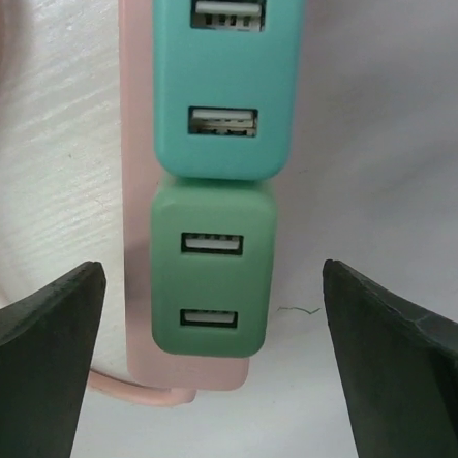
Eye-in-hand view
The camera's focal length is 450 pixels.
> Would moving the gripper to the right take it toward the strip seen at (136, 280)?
no
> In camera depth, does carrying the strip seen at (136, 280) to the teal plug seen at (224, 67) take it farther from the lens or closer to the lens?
closer
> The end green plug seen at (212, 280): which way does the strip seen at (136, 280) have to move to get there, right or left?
right
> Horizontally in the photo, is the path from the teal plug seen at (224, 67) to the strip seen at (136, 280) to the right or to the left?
left
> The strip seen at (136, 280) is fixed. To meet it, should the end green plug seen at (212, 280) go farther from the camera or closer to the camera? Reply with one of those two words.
farther
